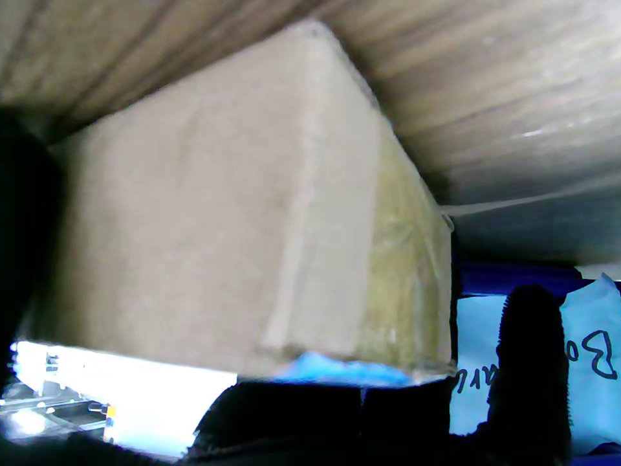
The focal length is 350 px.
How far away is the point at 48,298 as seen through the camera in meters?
0.070

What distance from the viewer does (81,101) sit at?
0.068 meters

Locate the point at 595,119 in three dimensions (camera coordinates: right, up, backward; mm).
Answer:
(54, 21, -63)

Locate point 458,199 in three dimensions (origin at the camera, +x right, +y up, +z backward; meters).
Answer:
(0.046, 0.010, -0.107)

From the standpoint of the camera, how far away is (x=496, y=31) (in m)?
0.046

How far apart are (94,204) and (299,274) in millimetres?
46

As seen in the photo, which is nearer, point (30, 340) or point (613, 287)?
point (30, 340)

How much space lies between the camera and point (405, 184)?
0.067 m

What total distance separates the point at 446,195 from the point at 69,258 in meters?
0.095

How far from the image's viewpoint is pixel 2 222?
0.063m

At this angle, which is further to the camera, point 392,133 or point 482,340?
point 482,340

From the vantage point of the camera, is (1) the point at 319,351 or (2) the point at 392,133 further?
(2) the point at 392,133

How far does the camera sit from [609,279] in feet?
0.659

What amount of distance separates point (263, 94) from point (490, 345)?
0.660 feet

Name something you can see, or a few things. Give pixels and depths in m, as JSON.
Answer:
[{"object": "cardboard box", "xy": [223, 226], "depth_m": 0.048}]

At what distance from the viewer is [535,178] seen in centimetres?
8.9

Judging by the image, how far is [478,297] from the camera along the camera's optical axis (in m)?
0.197

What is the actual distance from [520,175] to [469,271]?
11.6cm
